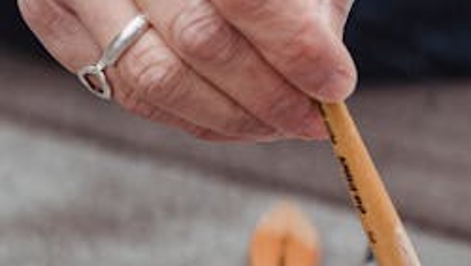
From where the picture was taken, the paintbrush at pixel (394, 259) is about 79.4 cm away.
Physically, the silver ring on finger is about 2.4 cm in length.
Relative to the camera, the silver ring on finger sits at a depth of 81.6 cm.
